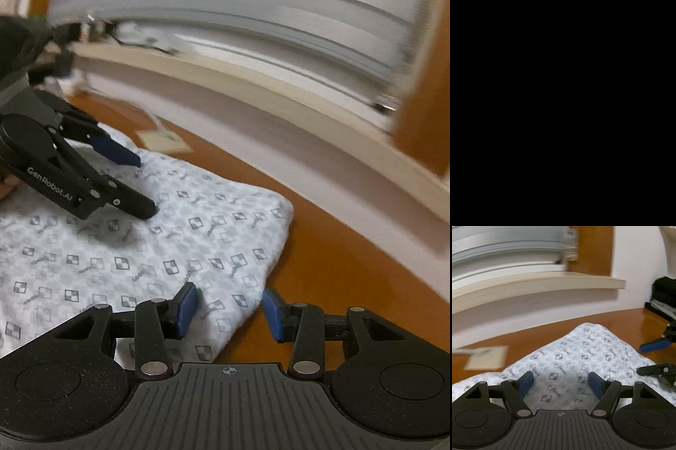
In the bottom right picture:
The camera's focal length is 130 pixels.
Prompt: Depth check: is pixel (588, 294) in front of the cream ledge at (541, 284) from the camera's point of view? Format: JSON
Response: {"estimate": false}

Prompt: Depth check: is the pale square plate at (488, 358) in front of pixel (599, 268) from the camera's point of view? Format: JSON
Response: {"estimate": true}

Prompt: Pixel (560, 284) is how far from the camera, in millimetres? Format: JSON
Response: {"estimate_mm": 211}

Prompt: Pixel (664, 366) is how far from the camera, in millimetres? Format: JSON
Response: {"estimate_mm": 125}

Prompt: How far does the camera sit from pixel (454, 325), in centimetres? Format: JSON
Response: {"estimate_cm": 17.3}

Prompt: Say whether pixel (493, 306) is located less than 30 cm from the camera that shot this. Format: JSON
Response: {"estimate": true}

